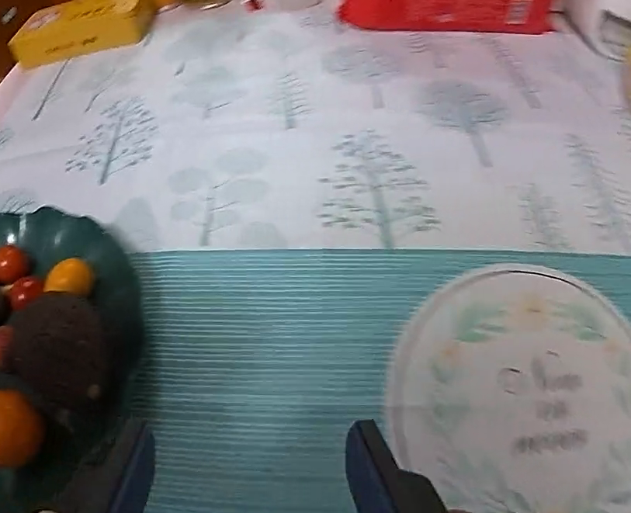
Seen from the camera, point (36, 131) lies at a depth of 424 millimeters.
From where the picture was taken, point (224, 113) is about 417 millimeters away.
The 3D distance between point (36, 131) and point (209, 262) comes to 280 millimeters.
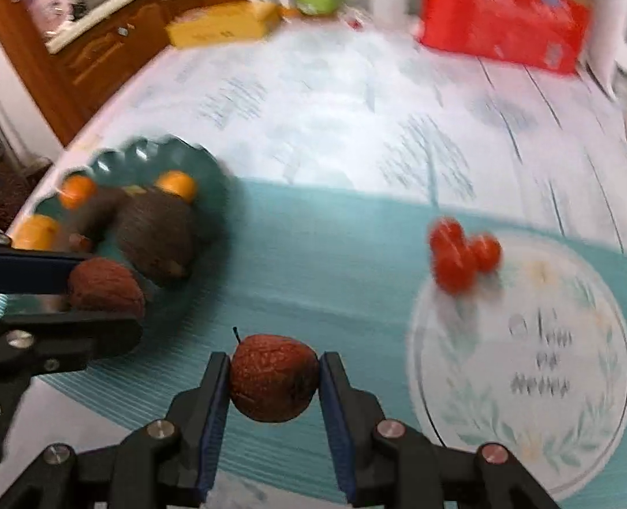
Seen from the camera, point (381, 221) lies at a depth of 273 millimeters.
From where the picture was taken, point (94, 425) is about 192 millimeters away.
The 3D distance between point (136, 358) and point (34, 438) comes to 119 millimeters.
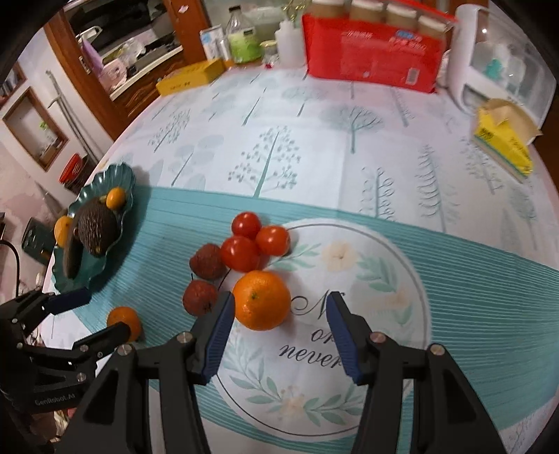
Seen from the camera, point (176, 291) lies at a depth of 190 millimeters.
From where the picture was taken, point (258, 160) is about 247 millimeters away.
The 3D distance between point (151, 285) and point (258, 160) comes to 191 millimeters.
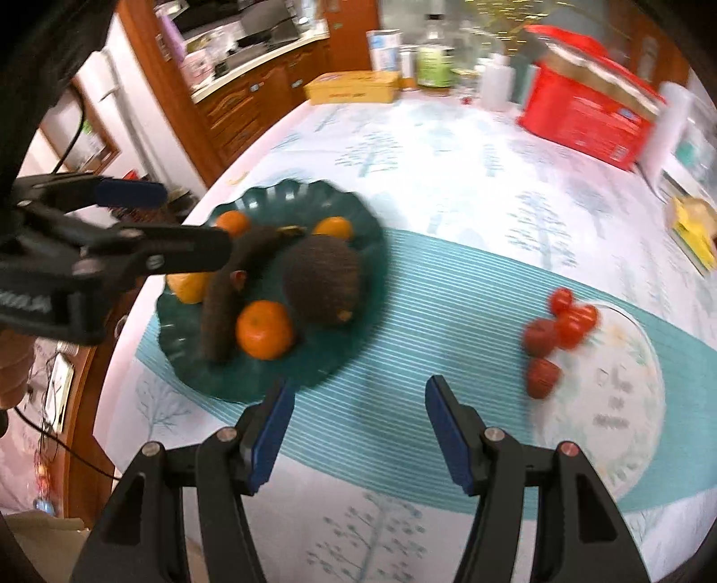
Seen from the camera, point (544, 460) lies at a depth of 64 millimeters.
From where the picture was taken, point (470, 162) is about 308 millimeters away.
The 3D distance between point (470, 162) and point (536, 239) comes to 144 millimeters.
